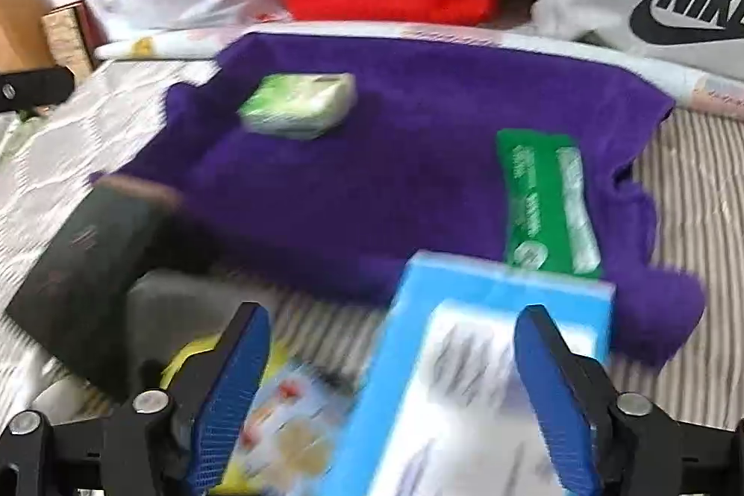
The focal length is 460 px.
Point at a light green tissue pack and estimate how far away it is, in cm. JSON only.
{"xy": [301, 106], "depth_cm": 32.5}
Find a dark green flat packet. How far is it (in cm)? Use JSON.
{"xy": [544, 201], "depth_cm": 26.8}
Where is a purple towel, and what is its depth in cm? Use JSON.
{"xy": [398, 149], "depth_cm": 31.9}
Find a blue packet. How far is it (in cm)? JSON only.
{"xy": [451, 477], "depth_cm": 13.1}
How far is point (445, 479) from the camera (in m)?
0.131
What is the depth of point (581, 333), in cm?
16.0
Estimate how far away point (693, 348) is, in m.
0.200
